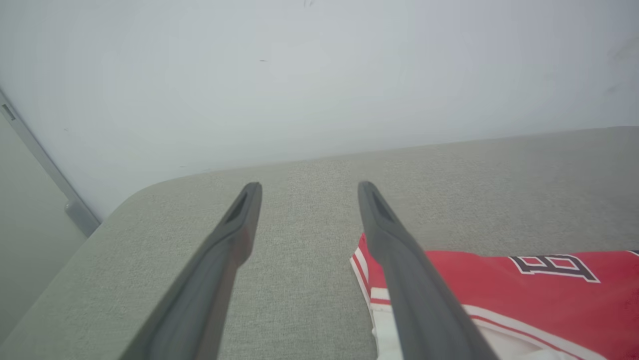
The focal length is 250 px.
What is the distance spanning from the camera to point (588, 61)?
529mm

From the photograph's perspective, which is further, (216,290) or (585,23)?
(585,23)

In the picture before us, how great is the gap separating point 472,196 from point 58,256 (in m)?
0.99

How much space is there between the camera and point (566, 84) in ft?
1.83

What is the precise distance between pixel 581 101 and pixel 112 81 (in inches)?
44.19

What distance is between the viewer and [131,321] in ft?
0.75

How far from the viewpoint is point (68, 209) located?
2.150ft

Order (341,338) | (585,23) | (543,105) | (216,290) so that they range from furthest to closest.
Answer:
1. (543,105)
2. (585,23)
3. (341,338)
4. (216,290)

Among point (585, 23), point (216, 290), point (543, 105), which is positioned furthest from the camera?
point (543, 105)

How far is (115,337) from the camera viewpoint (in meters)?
0.22

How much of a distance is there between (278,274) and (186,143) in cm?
48.7

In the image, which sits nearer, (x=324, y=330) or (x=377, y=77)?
(x=324, y=330)

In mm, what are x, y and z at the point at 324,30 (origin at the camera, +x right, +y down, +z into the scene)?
(8, -280, 481)

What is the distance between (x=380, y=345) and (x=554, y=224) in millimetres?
245

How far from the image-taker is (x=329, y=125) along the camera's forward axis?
1.924 ft

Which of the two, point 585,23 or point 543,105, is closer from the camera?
point 585,23

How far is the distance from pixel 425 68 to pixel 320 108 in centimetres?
24.5

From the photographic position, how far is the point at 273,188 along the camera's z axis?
38.9 cm

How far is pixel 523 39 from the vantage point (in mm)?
503

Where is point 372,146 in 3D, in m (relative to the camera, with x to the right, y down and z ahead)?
(0.134, -0.063, 0.621)

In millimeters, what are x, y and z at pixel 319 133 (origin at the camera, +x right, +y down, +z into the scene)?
(-2, -93, 596)

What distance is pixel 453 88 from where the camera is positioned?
0.55 meters

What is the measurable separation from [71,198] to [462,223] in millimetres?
975
